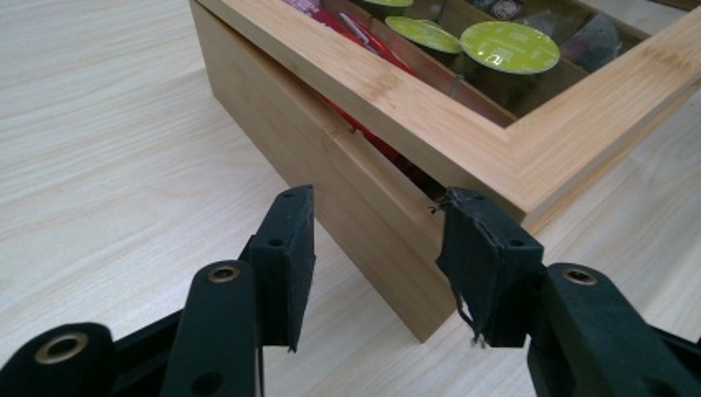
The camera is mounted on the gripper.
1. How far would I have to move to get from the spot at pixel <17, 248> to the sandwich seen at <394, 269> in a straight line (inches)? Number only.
not in this picture
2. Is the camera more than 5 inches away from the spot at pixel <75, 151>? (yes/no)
yes
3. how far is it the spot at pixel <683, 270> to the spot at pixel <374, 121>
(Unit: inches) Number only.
9.0
